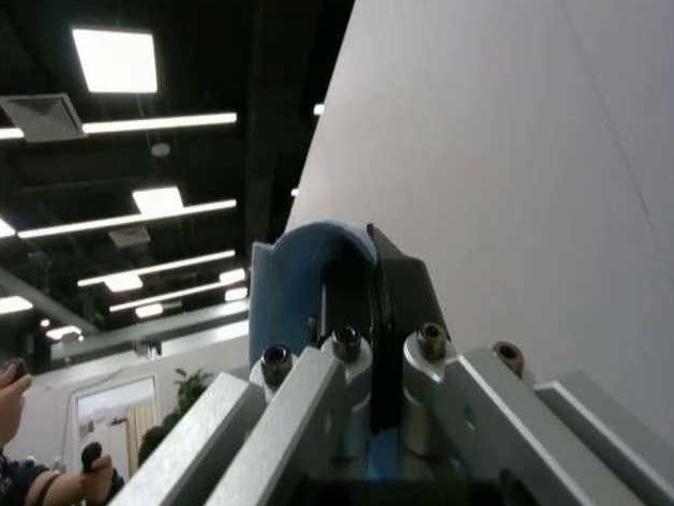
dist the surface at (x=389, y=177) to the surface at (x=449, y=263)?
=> approximately 35.2cm
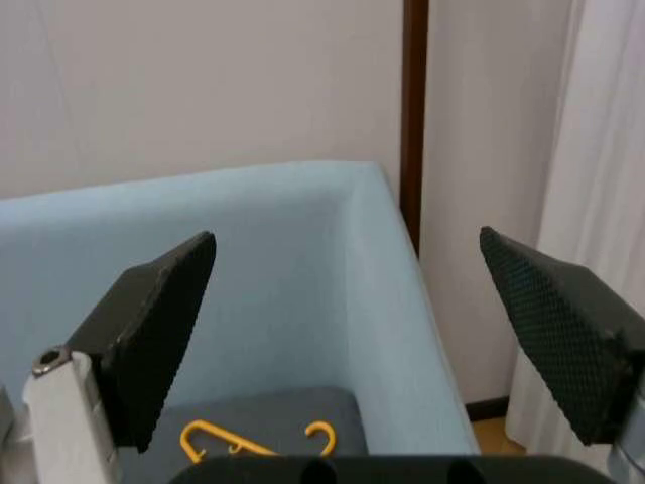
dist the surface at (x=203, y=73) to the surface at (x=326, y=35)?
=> approximately 26.5cm
